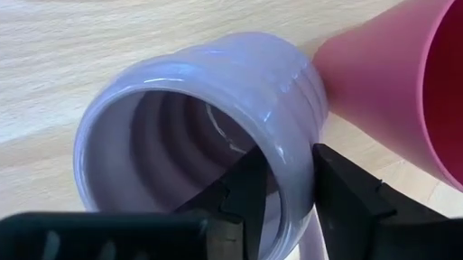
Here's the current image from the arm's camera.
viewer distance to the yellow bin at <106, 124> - No yellow bin visible
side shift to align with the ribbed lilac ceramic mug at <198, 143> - 4.4 centimeters to the left
